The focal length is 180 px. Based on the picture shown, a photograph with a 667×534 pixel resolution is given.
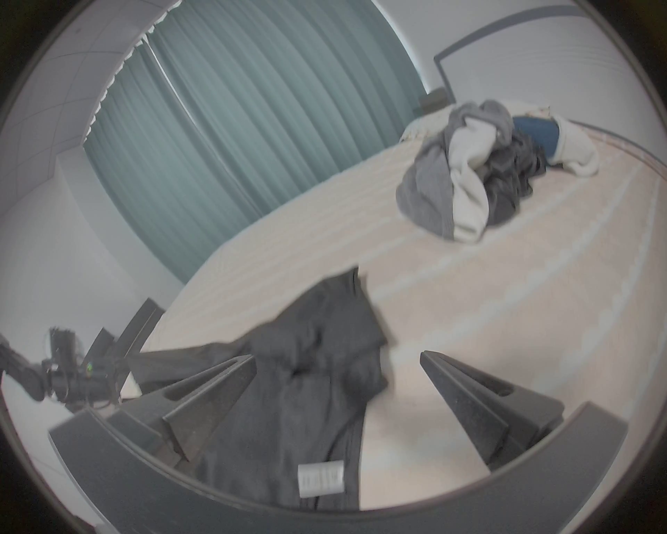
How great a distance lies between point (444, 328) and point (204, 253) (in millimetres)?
2288

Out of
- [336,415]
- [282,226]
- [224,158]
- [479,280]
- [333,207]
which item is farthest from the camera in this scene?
[224,158]

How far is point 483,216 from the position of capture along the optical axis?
16.9 centimetres

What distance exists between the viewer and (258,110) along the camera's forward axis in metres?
1.024

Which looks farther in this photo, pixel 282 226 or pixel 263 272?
pixel 282 226

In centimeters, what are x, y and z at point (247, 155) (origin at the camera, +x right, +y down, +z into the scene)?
(-69.0, -90.2, 123.0)

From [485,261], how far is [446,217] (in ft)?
0.225

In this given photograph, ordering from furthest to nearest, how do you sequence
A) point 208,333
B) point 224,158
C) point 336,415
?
point 224,158 > point 208,333 > point 336,415

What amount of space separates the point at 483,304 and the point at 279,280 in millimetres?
322

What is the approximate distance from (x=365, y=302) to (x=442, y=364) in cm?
10.7

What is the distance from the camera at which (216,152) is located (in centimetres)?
117.8

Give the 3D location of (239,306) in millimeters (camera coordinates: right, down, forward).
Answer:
(-198, 83, 354)

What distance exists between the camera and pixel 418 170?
0.769 ft

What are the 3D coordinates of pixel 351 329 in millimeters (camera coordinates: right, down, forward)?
(17, 56, 157)

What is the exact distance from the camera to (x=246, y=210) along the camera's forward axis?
1.512 m

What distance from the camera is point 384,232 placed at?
0.291 m

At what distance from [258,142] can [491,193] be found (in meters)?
1.555

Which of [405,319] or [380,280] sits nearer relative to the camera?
[405,319]

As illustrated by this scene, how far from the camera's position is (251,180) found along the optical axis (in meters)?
1.357

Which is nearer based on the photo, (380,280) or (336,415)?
(336,415)

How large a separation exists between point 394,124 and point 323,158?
617mm

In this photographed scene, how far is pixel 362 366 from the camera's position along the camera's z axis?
0.434 ft

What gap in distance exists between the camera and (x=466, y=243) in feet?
0.607
